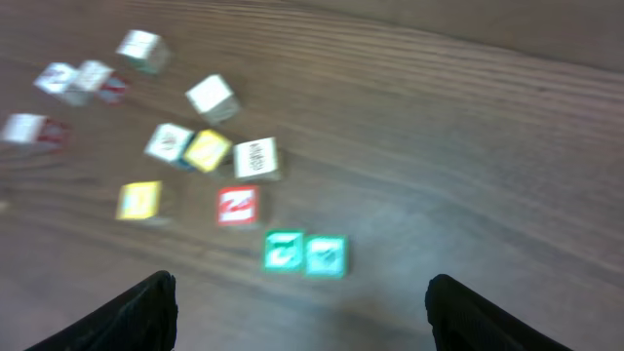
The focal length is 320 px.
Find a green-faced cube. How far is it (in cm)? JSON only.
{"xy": [326, 248], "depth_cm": 22.7}
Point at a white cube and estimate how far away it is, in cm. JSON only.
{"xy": [256, 155], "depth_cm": 26.0}
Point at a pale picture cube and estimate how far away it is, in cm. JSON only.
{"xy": [211, 97], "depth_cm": 28.6}
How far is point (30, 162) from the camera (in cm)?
33.6
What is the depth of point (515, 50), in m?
0.28
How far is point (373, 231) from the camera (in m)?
0.26
